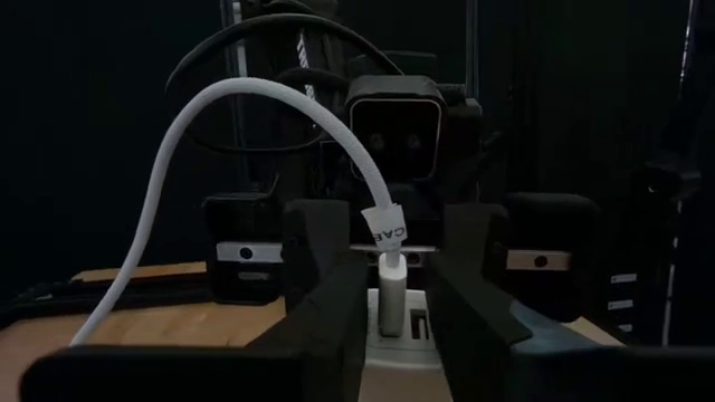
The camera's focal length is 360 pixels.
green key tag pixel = Green key tag not visible
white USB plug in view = Y
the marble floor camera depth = Marble floor not visible
